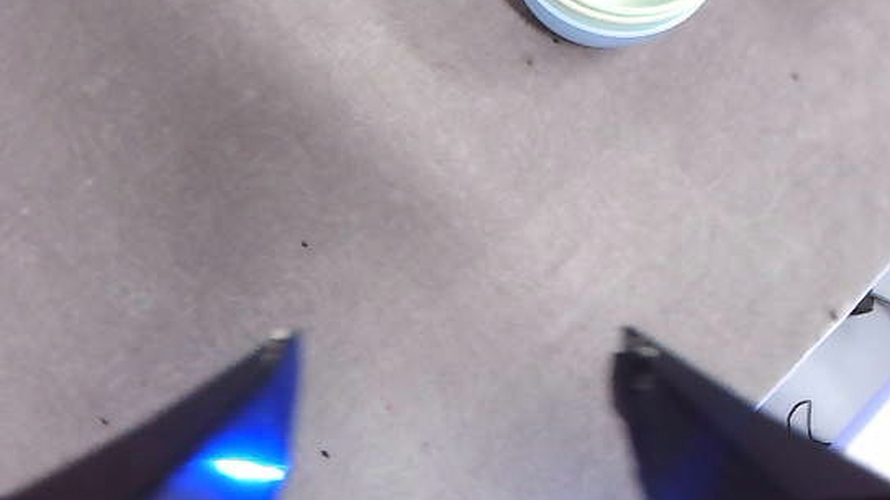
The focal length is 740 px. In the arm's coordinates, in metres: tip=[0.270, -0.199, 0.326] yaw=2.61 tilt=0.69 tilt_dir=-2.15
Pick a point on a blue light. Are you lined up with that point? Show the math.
Blue light: pixel (240, 469)
Going straight down, the gripper lands at: (435, 430)
Error right in the picture ≈ -0.028 m
Error up in the picture ≈ -0.019 m
Picture right, in the arm's axes = (cos(yaw), sin(yaw)) = (cos(2.61), sin(2.61)) = (-0.862, 0.507)
Picture up, in the arm's axes = (-sin(yaw), cos(yaw)) = (-0.507, -0.862)
Move = error right × picture right + error up × picture up = -0.028 × (-0.862, 0.507) + (-0.019) × (-0.507, -0.862) = (0.034, 0.002) m
Target = tip + move = (0.270, -0.199) + (0.034, 0.002) = (0.304, -0.197) m
Distance to move = √(0.034² + 0.002²) = 0.034 m
Lined up (within 0.02 m)? 0.034 ≥ 0.02, so no
